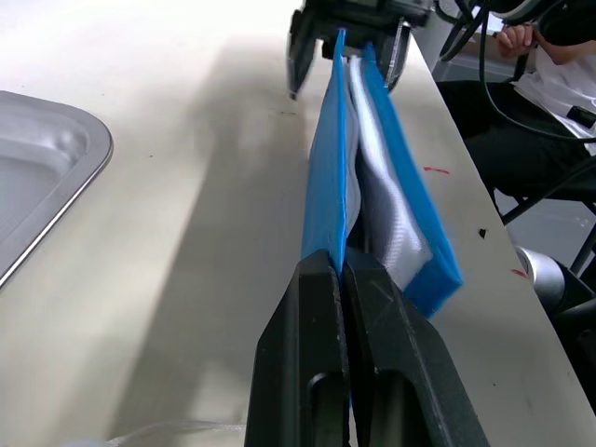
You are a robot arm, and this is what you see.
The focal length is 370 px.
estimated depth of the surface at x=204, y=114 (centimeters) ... 27.3
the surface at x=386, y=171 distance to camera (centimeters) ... 12.0
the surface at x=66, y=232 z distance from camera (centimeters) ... 17.6
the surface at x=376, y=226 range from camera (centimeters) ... 11.4
